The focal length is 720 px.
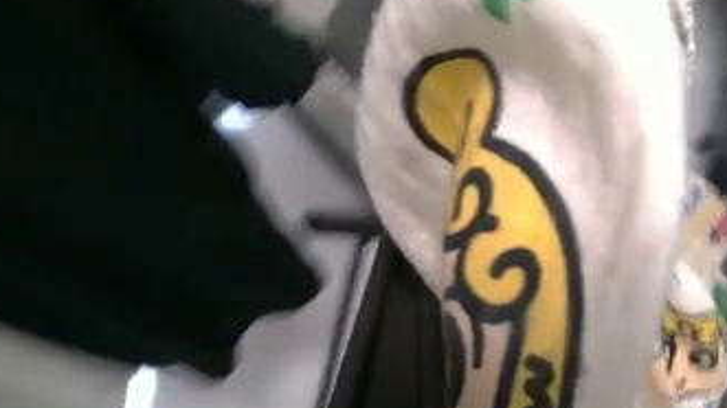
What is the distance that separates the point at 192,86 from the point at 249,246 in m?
0.232

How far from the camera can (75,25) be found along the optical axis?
47.2 cm

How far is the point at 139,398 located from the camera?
1107mm

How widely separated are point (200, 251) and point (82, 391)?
448mm

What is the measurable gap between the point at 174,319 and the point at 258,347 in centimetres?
45.0

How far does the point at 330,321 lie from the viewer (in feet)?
3.968

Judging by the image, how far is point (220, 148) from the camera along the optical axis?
0.625 metres

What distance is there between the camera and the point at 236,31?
0.522m

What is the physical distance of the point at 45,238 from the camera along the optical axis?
0.612 metres

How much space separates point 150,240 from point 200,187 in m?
0.074

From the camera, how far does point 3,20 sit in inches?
17.79

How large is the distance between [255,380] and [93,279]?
0.572 metres

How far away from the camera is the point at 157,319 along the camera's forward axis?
77.5 centimetres

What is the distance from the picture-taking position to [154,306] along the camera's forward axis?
756mm

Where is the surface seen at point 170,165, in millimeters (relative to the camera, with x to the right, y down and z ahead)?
(-159, -31, 593)

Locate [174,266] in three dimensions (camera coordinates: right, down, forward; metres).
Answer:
(-0.186, 0.062, 0.702)

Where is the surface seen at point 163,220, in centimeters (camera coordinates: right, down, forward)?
(-17.9, 1.5, 64.0)
